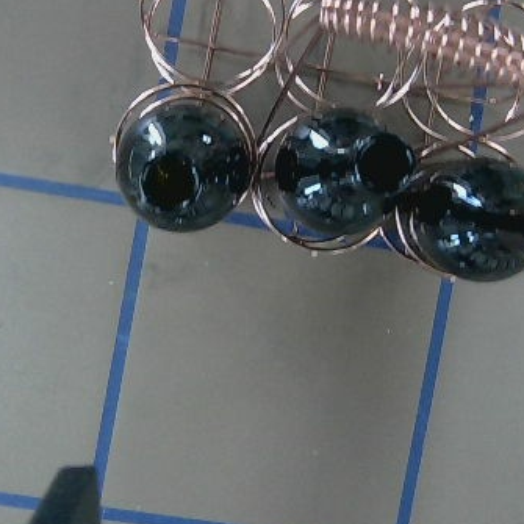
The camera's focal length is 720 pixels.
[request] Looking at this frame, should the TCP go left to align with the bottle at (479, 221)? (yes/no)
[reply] No.
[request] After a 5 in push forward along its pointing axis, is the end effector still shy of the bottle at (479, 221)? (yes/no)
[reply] Yes.
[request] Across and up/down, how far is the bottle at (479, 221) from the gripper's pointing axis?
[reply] 4.0 in right and 1.3 in up.
